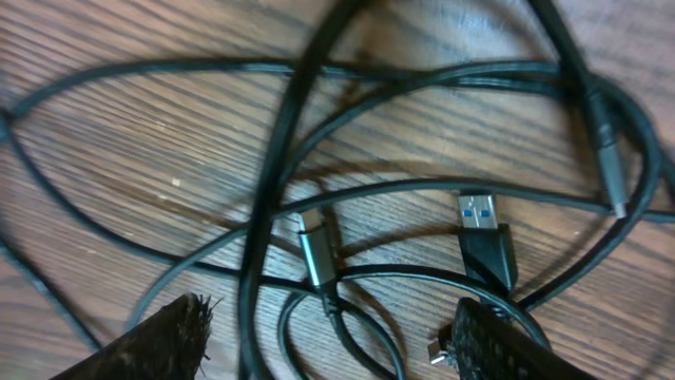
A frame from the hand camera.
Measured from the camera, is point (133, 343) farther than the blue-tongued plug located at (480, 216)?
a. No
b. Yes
a.
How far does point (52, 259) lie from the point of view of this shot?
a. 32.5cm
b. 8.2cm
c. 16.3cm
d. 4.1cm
c.
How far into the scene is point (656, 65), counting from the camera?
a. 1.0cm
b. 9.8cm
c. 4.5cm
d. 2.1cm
b.
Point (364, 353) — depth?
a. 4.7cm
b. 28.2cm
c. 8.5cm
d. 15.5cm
d.
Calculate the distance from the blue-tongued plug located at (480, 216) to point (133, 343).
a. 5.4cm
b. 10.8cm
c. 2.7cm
b.
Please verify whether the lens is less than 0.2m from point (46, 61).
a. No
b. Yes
b.
